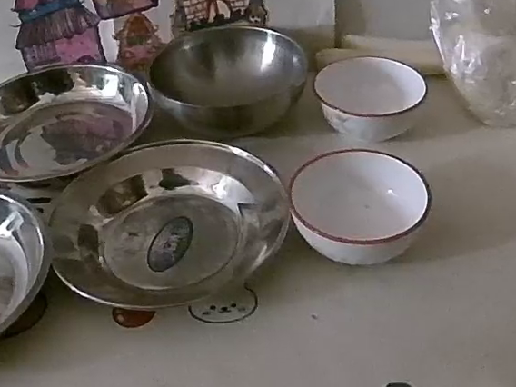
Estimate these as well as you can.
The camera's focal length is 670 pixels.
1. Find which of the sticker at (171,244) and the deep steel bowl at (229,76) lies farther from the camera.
deep steel bowl
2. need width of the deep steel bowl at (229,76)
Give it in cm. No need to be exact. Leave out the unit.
12
